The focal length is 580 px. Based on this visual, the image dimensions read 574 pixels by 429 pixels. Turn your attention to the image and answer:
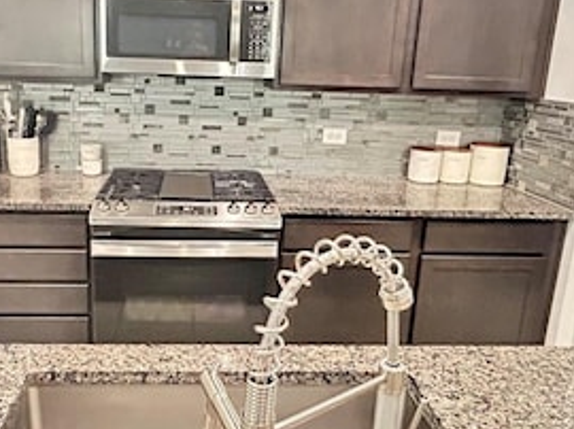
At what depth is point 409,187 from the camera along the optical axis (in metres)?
2.78

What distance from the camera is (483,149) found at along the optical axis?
283 cm

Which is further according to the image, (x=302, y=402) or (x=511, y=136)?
(x=511, y=136)

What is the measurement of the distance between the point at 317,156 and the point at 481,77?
80 cm

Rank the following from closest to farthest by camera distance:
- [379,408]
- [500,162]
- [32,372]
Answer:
1. [379,408]
2. [32,372]
3. [500,162]

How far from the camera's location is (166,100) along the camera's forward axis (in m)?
2.66

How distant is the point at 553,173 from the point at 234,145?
4.57ft

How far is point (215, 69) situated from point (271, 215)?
0.65 m

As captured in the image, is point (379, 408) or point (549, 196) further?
point (549, 196)

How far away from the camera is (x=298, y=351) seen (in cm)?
122

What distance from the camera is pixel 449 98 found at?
2.84 m

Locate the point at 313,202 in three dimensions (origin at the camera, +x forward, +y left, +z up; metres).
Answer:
(2.42, -0.09, 0.05)

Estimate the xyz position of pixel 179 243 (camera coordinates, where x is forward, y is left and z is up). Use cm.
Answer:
(221, 43, -11)

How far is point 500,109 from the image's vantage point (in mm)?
2960

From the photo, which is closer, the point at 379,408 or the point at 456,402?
the point at 379,408

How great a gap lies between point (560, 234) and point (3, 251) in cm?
226

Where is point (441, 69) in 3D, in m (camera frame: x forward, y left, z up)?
(2.58, -0.64, 0.64)

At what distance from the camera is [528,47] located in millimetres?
2602

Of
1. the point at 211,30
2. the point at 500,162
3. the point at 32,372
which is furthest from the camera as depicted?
the point at 500,162

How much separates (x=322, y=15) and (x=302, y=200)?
779 mm

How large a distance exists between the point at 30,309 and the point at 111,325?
1.12ft

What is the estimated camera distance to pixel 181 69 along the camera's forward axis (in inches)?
91.0

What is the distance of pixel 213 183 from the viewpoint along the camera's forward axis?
254 centimetres
